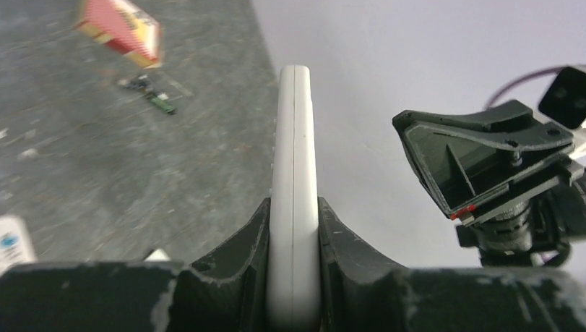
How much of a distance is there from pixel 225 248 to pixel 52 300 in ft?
0.17

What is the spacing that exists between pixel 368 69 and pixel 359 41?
67mm

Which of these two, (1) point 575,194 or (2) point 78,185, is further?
(2) point 78,185

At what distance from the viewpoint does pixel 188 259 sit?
407 mm

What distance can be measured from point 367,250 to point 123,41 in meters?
0.40

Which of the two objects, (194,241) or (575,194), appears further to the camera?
(194,241)

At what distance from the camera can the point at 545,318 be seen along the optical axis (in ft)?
0.10

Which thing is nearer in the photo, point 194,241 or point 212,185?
point 194,241

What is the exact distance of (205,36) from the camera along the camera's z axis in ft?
1.83

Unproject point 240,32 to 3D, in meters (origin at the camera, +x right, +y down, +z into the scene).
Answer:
(-0.113, -0.289, 0.677)

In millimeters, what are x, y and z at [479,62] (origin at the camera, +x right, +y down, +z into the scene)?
(403, -223, 661)

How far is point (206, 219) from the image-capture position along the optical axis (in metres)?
0.46

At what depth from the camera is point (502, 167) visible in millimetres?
227

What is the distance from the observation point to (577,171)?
216 millimetres

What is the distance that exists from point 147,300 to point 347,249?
0.06 metres

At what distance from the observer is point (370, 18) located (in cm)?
71.8

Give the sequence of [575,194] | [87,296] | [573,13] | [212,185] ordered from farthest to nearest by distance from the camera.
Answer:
[573,13] > [212,185] > [575,194] > [87,296]

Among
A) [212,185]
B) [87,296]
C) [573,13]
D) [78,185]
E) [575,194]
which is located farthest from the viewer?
[573,13]

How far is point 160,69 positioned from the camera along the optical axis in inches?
17.40

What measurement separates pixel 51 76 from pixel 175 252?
0.23m

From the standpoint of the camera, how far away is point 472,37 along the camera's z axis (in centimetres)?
65.3

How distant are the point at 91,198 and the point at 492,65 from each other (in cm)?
75.6

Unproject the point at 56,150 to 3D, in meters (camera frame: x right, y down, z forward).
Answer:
(-0.225, -0.014, 0.298)
